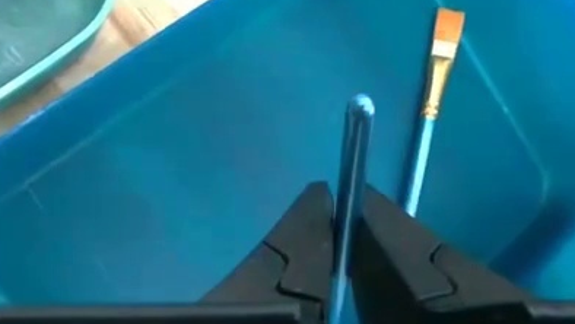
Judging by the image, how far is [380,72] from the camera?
23.0 cm

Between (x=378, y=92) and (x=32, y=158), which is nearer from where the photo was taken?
(x=32, y=158)

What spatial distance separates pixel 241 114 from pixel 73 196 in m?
0.08

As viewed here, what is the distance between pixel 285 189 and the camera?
0.22m

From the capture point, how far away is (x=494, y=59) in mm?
236

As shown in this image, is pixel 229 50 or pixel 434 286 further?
pixel 229 50

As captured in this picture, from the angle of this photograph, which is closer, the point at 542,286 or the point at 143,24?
the point at 143,24

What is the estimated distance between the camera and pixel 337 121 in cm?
22.5

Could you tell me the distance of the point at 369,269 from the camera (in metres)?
0.08

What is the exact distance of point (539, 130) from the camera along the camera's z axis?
241mm

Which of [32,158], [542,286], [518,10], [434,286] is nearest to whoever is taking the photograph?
[434,286]

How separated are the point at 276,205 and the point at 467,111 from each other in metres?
0.11

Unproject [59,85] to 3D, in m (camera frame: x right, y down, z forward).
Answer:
(-0.093, -0.031, 0.194)

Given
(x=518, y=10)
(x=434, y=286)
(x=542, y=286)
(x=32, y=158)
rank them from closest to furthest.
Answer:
(x=434, y=286) < (x=32, y=158) < (x=518, y=10) < (x=542, y=286)

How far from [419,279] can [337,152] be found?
16.3 centimetres

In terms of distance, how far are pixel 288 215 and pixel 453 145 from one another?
0.576 ft

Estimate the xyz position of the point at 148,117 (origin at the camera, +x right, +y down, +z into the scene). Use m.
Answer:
(-0.059, -0.019, 0.203)

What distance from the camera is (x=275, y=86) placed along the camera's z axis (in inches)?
8.54

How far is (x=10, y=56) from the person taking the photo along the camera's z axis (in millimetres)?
185

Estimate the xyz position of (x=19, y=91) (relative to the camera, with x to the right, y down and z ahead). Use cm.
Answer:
(-8.6, -2.3, 15.3)

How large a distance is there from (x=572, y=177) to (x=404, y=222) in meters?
0.20

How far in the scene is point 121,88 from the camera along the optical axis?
0.582ft

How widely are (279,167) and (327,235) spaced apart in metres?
0.14
